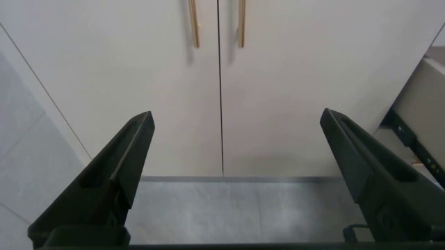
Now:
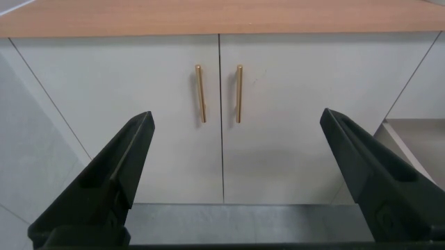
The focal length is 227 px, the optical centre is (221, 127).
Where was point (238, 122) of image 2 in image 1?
[241, 47]
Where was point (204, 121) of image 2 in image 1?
[197, 47]
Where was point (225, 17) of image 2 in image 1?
out of view
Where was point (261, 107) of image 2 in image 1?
[270, 27]
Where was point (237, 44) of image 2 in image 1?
out of view
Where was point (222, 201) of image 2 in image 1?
[221, 175]
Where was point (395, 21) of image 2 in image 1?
out of view
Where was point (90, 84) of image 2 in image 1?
out of view
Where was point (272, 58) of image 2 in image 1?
out of view
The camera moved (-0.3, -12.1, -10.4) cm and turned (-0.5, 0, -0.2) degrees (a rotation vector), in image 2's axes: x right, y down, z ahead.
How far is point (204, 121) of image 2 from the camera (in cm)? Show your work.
In image 1: (197, 47)
Lens distortion: small
With the camera's turn undone = (197, 47) rotated by (0.5, 0, 0.2) degrees = (197, 45)
Shift in y = 45 - 121 = -76 px
Pixels from centre = 45 - 127 = -82 px
Depth = (focal length * move down - pixels from centre * move ahead) / shift = (227 * (-12.1) - (-82) * (-10.4)) / (-76) = (-2746.7 - 852.8) / (-76) = -3599.5 / (-76) = 47.4 cm
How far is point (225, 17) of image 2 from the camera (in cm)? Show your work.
In image 1: out of view, so can't triangulate
Estimated depth ≈ 35.1 cm
